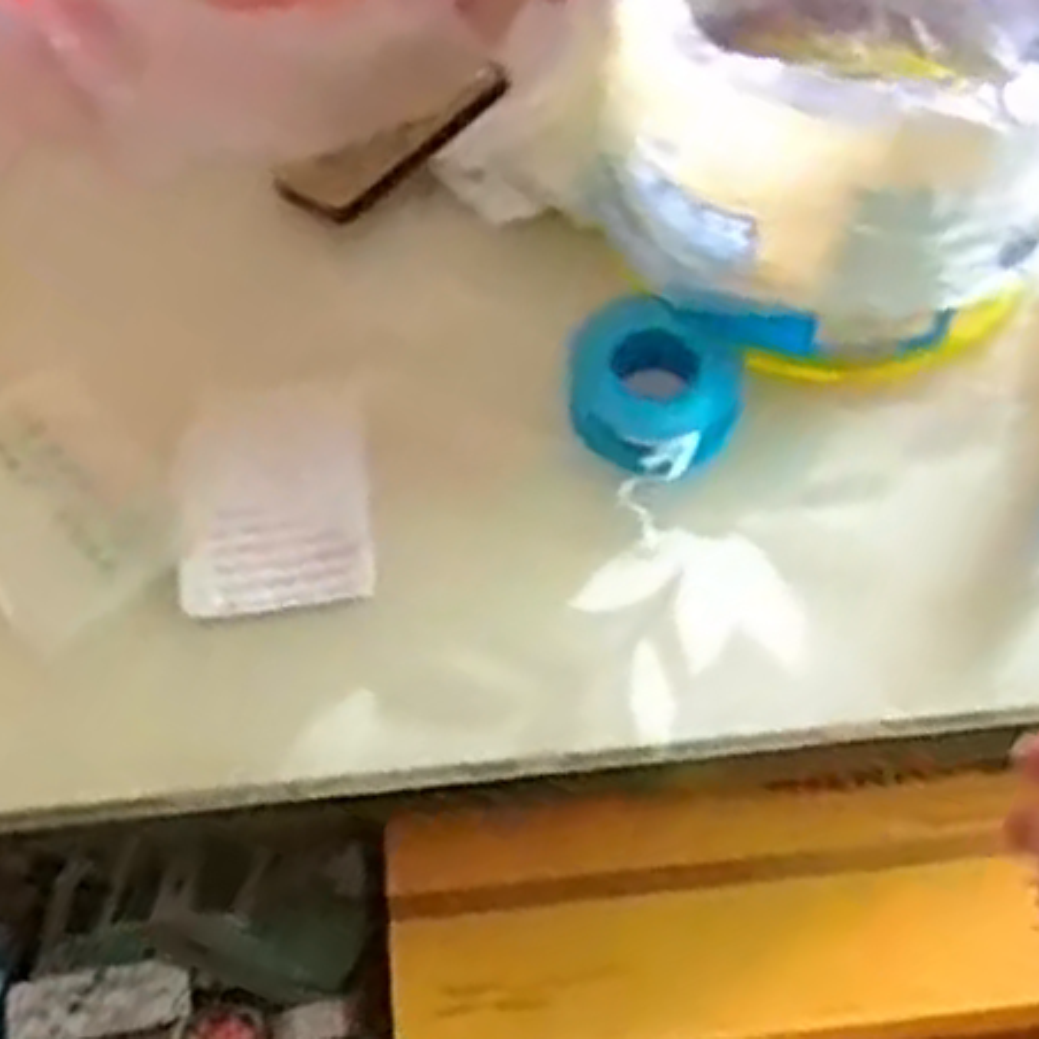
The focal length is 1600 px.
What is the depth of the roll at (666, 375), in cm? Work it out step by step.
Endpoints: (655, 297), (656, 478)
Actual span ≈ 5.5 cm
Span in the image = √((656 − 655)² + (478 − 297)²) = 181 px
Distance from the camera = focal length × actual span / span in the image = 1600 × 5.5 / 181 = 48.6 cm
